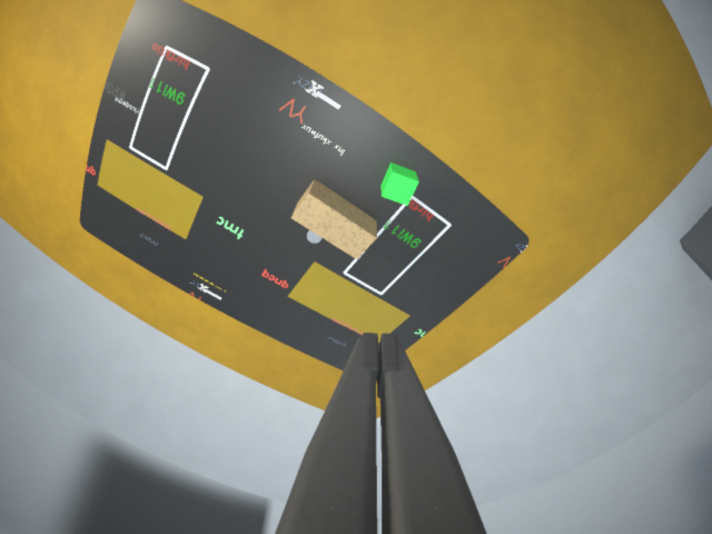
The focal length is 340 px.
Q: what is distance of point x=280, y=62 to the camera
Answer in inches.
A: roughly 11.2 inches
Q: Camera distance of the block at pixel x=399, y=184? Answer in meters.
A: roughly 0.331 meters
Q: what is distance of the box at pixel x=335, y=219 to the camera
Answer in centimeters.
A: roughly 34.7 centimeters
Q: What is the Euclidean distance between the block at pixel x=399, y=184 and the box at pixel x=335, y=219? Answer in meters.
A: roughly 0.076 meters
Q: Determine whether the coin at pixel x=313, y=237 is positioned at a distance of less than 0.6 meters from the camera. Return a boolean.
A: true
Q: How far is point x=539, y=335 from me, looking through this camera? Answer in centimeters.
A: roughly 157.9 centimeters
